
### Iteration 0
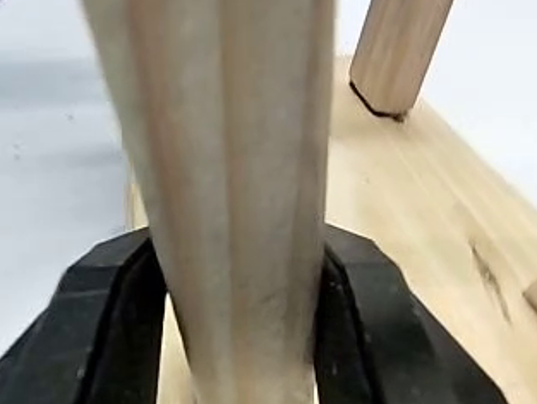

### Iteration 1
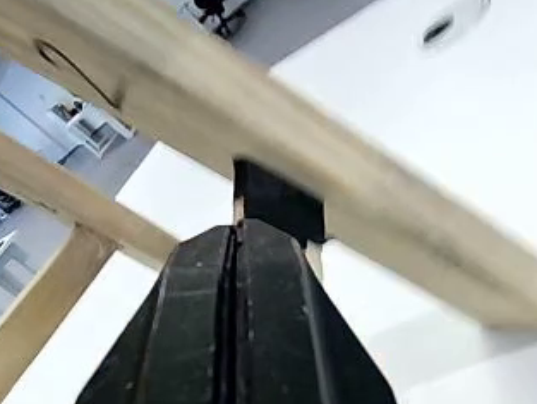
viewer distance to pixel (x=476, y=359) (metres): 0.192
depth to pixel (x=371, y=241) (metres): 0.152
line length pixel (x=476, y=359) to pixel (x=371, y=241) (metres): 0.074
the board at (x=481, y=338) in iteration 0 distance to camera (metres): 0.162
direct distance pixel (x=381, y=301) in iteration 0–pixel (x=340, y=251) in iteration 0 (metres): 0.011
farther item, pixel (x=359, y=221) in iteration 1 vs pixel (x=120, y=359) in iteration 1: pixel (x=359, y=221) in iteration 1
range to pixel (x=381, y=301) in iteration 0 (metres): 0.069
